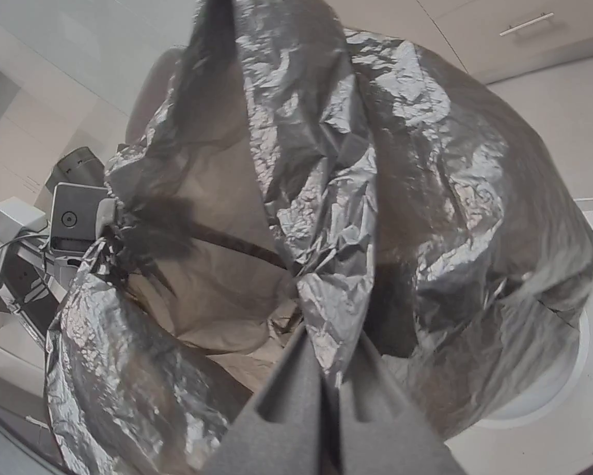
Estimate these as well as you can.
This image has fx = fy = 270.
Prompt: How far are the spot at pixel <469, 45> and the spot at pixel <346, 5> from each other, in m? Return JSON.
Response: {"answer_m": 0.37}

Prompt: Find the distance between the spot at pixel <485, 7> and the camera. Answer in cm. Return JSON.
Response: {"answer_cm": 39}

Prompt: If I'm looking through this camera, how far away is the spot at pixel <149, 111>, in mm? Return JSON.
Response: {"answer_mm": 546}

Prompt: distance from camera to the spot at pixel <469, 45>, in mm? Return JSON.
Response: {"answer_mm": 520}

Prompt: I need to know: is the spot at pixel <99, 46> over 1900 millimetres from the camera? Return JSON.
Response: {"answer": false}

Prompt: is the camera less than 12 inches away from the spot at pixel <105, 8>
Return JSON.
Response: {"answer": false}

